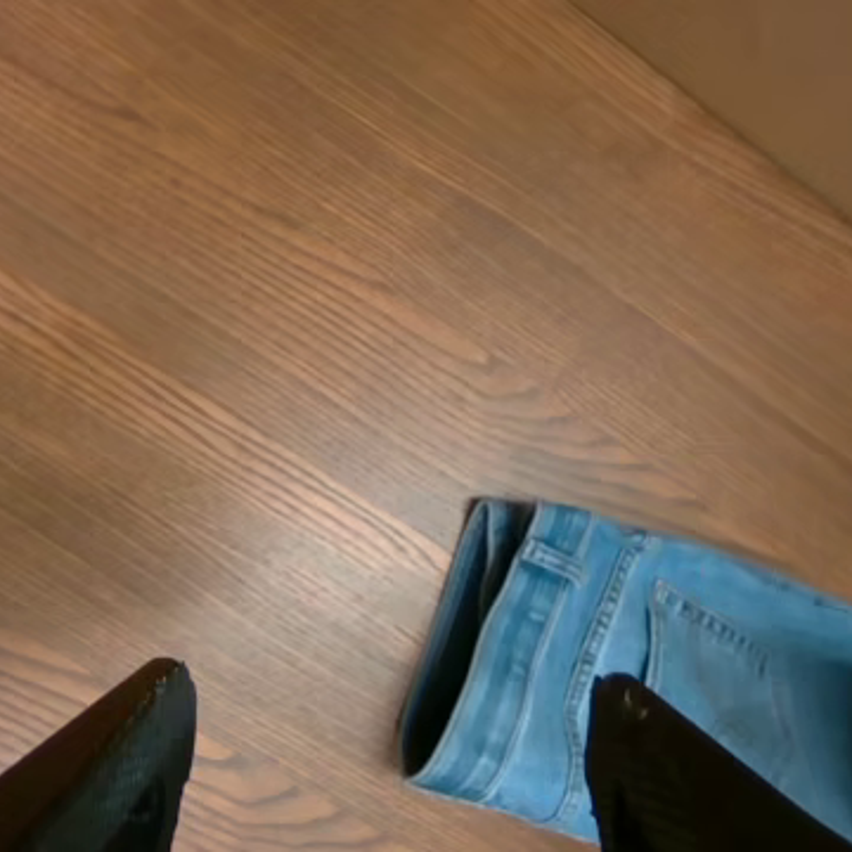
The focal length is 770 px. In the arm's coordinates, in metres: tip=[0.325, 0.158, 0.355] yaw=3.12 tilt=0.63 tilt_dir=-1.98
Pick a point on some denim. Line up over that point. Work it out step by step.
Denim: pixel (585, 599)
Spot straight below the gripper: (223, 559)
Gap right in the picture ~ 0.209 m
Gap up in the picture ~ -0.023 m
Picture right, in the arm's axes = (cos(yaw), sin(yaw)) = (cos(3.12), sin(3.12)) = (-1.000, 0.022)
Picture up, in the arm's axes = (-sin(yaw), cos(yaw)) = (-0.022, -1.000)
Move = gap right * picture right + gap up * picture up = 0.209 * (-1.000, 0.022) + (-0.023) * (-0.022, -1.000) = (-0.208, 0.028) m
Goal = tip + move = (0.325, 0.158) + (-0.208, 0.028) = (0.117, 0.186) m
Distance to move = sqrt((-0.208)**2 + 0.028**2) = 0.210 m
Lined up to begin with (within 0.02 m)? 0.210 >= 0.02, so no
